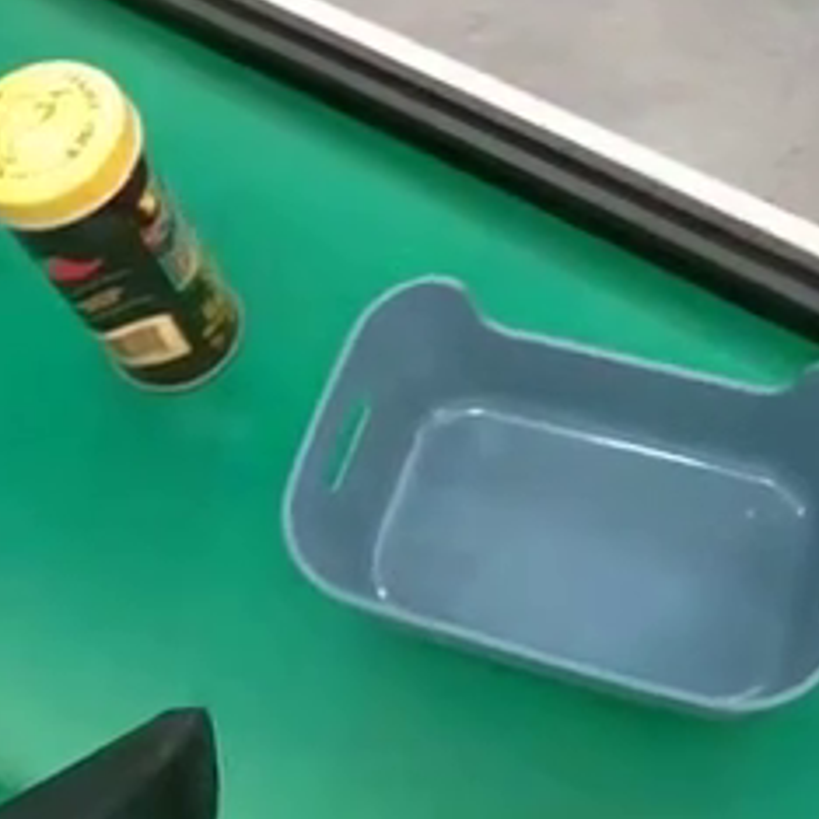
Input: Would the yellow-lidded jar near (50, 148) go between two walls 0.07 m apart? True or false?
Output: true
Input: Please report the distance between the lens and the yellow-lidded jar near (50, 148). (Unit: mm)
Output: 310 mm
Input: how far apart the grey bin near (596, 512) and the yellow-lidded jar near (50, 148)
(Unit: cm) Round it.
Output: 19 cm
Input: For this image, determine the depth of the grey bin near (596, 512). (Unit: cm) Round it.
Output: 37 cm
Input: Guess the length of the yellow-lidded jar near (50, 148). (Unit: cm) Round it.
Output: 11 cm
